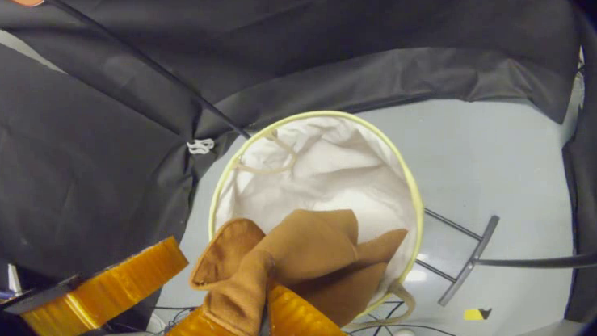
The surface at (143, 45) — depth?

50 cm

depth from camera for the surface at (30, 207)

61 cm

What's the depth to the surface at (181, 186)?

110 cm

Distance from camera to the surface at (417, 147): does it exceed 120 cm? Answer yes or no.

no

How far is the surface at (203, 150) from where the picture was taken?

96 cm

